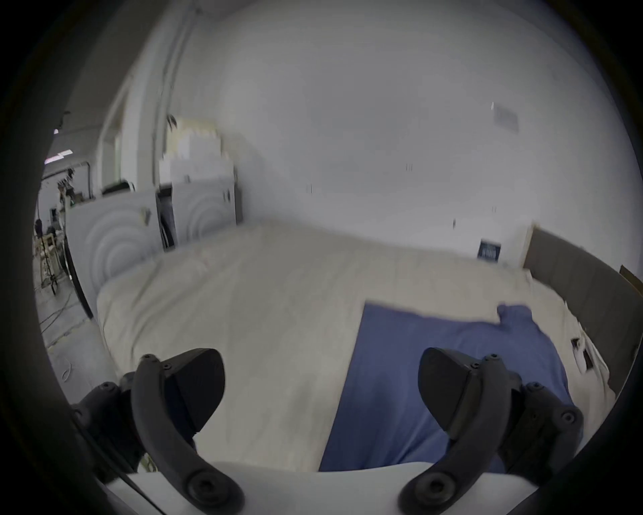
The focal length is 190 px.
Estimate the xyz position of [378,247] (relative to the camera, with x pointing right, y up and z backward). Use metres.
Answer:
(0.289, 0.053, -0.952)

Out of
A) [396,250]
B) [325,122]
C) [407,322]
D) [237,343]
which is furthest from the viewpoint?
[325,122]

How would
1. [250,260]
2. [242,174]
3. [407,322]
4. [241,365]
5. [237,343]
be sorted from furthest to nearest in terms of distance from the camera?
[242,174]
[250,260]
[407,322]
[237,343]
[241,365]

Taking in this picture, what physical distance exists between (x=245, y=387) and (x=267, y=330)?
0.485ft

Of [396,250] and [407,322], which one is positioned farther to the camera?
[396,250]

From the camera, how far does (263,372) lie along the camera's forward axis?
299mm

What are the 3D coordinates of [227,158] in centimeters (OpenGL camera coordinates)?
(-72.6, 76.5, -121.9)

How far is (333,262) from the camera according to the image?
744 millimetres

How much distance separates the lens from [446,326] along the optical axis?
16.42 inches

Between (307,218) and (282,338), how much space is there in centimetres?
106.2

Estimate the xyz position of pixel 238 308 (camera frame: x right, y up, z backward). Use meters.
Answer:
(-0.220, -0.131, -0.456)

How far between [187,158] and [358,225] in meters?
1.200

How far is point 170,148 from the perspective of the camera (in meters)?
0.988

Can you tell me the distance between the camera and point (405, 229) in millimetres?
1117

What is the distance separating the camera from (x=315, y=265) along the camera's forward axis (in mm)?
708

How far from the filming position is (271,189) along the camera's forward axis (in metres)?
1.365

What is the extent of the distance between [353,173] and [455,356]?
1207 mm

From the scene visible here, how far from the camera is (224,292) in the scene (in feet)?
1.676

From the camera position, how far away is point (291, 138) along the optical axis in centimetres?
116.2

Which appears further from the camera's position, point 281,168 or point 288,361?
point 281,168

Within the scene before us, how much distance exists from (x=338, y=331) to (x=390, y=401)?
19.6 cm

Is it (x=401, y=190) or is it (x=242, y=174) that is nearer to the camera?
(x=401, y=190)

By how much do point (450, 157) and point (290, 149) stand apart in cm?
105.4
